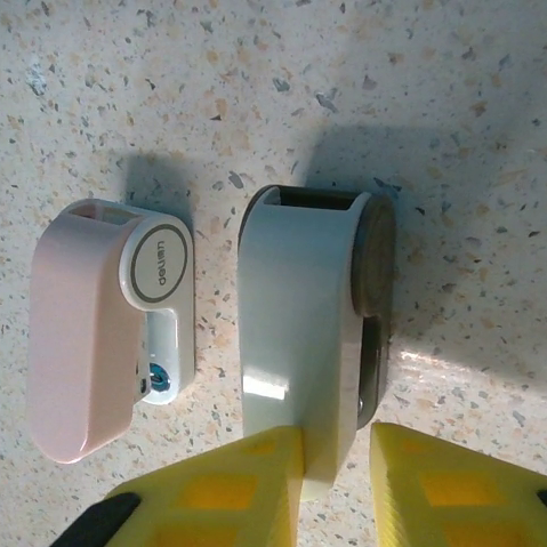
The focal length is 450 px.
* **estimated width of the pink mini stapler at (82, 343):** 4.2 centimetres
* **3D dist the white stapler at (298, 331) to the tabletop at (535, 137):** 6.0 centimetres
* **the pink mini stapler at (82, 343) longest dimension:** 6.3 centimetres
